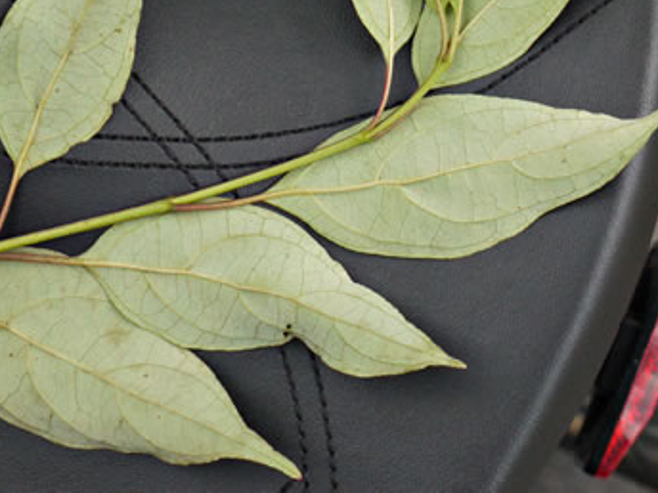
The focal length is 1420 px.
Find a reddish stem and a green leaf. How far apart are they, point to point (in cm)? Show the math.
Reddish stem: pixel (385, 94), depth ≈ 38.0 cm
Green leaf: pixel (460, 176), depth ≈ 37.1 cm
Offset across the image ≈ 2.9 cm
Depth offset = 38.0 - 37.1 = 0.9 cm
Straight-line distance = √(offset across the image² + depth offset²) = √(2.9² + 0.9²) = 3.0 cm
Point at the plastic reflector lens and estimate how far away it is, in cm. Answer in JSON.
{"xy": [653, 367], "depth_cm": 43.2}
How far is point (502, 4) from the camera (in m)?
0.381
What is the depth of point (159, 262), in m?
0.368
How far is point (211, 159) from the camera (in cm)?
41.3
